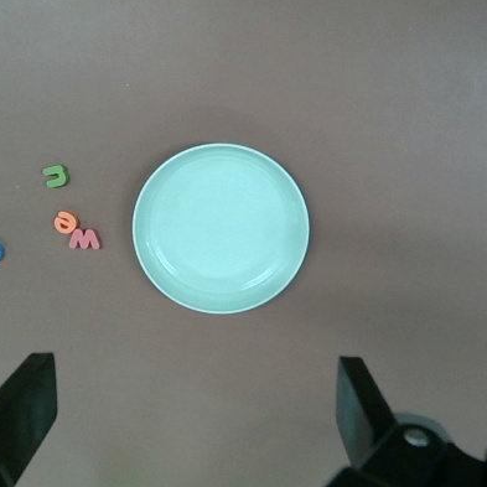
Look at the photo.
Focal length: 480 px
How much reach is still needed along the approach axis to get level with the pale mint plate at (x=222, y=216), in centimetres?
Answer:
About 39.6 centimetres.
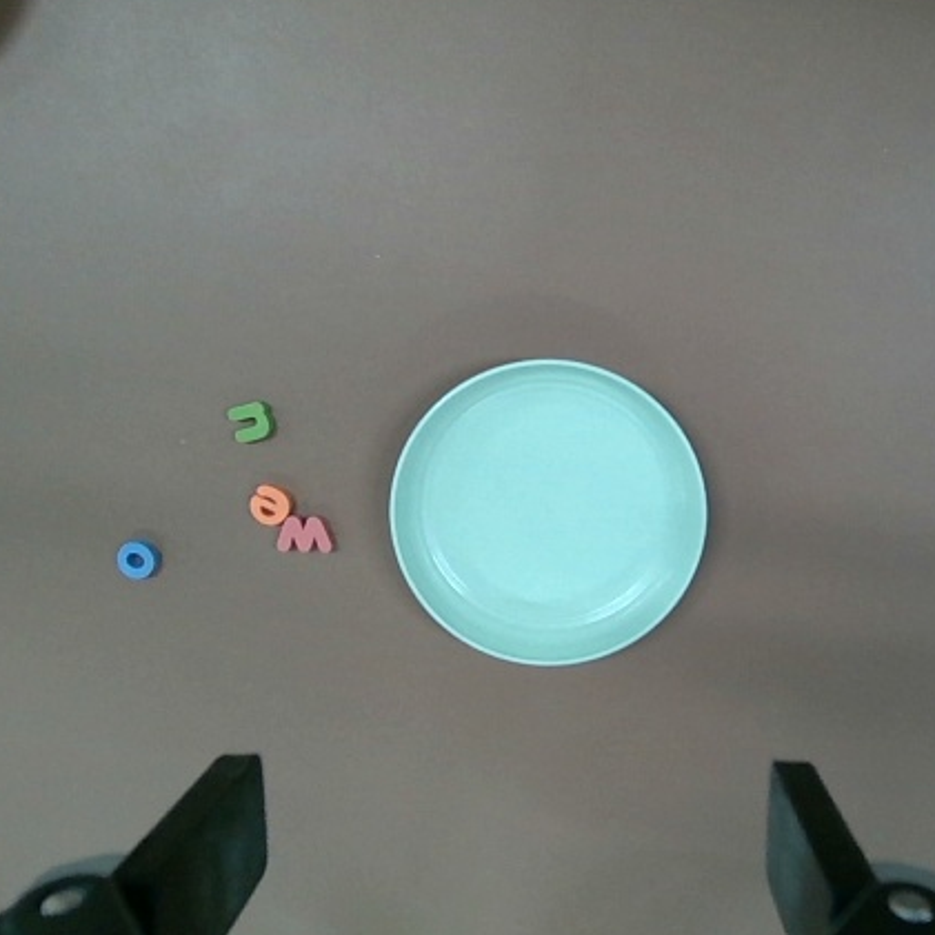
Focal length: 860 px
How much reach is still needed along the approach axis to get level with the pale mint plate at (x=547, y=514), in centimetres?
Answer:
About 39.9 centimetres.
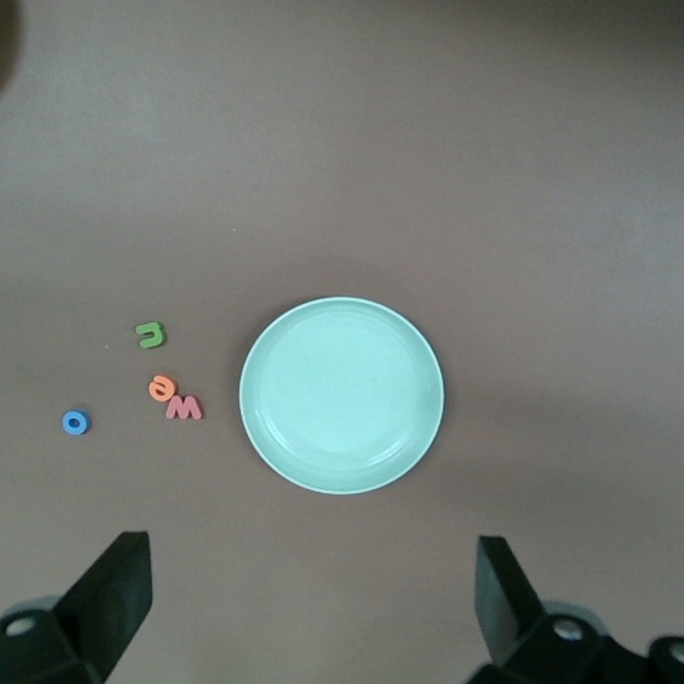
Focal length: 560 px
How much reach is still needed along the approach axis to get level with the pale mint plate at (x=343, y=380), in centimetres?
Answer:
About 39.5 centimetres.
